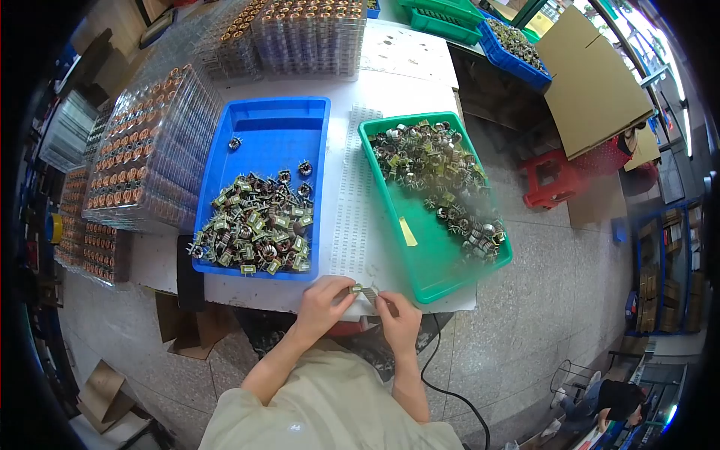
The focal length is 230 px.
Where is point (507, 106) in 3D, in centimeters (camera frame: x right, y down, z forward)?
(94.3, -84.1, 117.8)

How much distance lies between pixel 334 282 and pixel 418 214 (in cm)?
22.5

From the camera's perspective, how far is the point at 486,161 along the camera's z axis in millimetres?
1511

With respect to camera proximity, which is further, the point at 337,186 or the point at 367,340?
the point at 367,340

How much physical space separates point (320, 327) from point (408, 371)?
0.189 m

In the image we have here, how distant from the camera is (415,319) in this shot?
0.377 metres

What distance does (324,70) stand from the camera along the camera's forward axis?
476mm

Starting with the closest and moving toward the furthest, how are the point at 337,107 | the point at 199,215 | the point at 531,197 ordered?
1. the point at 199,215
2. the point at 337,107
3. the point at 531,197

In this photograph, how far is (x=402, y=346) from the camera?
37.3 cm

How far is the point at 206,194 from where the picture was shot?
36.2cm

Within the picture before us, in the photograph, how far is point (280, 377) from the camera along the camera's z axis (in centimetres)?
33.9

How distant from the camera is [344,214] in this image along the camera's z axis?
0.455 meters

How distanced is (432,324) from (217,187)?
2.124ft

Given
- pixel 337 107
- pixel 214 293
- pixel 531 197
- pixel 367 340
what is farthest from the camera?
pixel 531 197

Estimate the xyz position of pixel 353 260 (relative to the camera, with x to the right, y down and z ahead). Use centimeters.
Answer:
(-2.7, 5.6, 44.4)

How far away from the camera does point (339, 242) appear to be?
44.5 centimetres

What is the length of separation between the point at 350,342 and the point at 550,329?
1764 millimetres

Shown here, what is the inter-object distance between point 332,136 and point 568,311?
2.252 metres

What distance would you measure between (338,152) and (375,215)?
158 millimetres

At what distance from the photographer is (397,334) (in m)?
0.373

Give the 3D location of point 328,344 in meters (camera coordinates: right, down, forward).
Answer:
(-0.098, 0.281, 0.520)

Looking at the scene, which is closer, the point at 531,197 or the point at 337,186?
the point at 337,186
